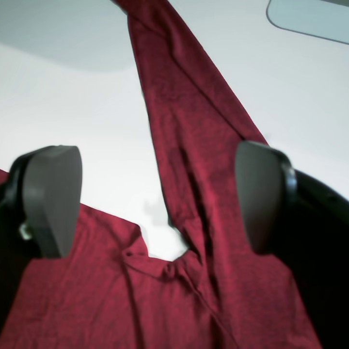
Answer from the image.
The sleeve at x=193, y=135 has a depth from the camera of 34.0 centimetres.
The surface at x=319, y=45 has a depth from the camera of 37.5 centimetres.
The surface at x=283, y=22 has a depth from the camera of 38.5 centimetres.
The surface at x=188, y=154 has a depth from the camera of 33.4 centimetres.
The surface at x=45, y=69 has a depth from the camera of 37.9 centimetres.
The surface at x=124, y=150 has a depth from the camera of 33.9 centimetres.
